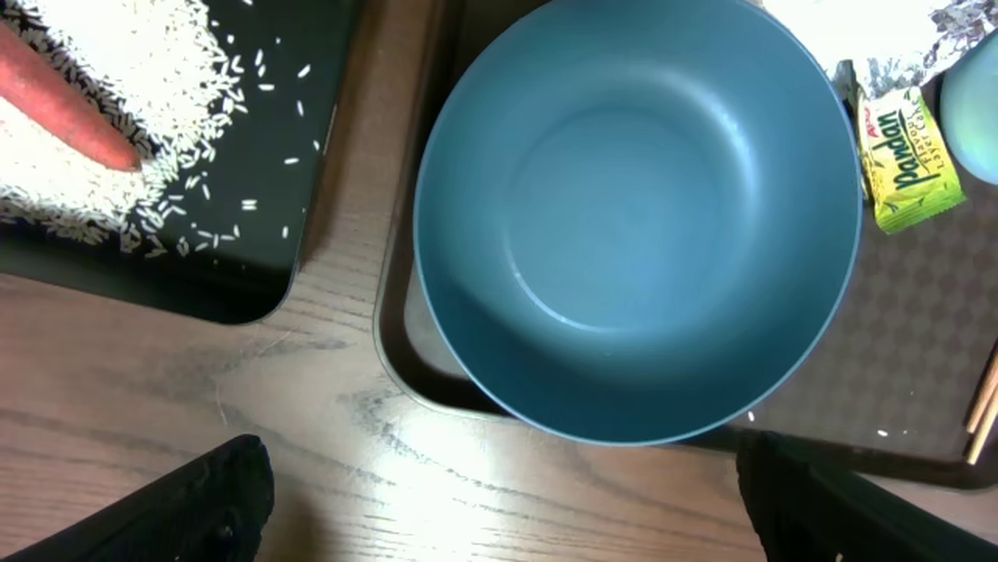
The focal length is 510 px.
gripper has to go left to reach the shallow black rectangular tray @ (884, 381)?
No.

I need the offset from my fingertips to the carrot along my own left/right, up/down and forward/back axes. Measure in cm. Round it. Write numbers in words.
Left by nineteen centimetres, then up by five centimetres, then forward by fifteen centimetres.

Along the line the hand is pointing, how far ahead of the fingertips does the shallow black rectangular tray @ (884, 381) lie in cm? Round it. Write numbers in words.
Eighteen centimetres.

